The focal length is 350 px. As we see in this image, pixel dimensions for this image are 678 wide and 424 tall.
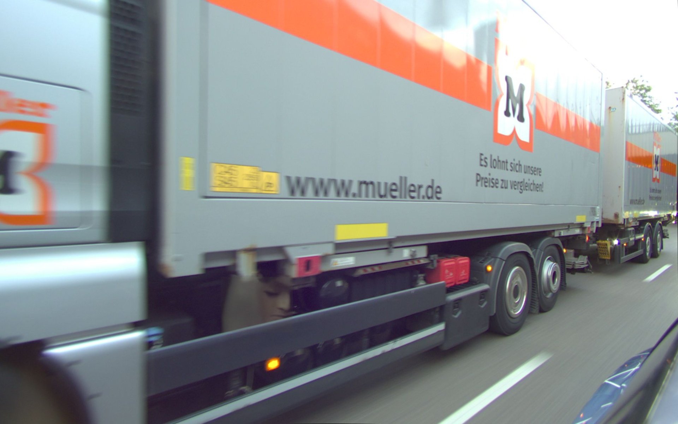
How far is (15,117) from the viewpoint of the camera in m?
1.26

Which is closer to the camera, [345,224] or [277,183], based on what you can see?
[277,183]

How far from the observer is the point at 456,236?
329 cm

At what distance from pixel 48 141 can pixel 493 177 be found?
351 cm

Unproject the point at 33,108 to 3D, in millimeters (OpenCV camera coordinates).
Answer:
(-1116, -355, 1298)

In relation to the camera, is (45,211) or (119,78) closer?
(45,211)

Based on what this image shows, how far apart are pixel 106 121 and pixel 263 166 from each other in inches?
28.3

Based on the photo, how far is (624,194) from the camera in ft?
24.1

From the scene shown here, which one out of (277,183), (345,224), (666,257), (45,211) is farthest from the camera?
(666,257)

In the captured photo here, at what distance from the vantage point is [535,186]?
4.34 m

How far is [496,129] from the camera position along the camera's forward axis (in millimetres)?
3663

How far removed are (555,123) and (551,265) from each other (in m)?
1.93

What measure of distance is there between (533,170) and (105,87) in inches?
173

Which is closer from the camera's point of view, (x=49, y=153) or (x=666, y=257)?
(x=49, y=153)

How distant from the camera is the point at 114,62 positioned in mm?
1527

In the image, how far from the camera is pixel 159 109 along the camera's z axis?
167 centimetres

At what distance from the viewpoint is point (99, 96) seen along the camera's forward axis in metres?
1.50

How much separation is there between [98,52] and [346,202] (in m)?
1.50

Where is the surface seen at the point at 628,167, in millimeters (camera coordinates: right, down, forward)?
(5972, -790, 7125)

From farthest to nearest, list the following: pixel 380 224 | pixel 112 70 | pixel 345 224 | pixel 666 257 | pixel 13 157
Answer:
1. pixel 666 257
2. pixel 380 224
3. pixel 345 224
4. pixel 112 70
5. pixel 13 157

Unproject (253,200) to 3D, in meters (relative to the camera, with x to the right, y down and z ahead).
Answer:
(-0.43, -0.04, 1.87)

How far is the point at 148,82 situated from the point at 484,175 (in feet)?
9.96

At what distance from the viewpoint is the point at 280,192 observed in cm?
198
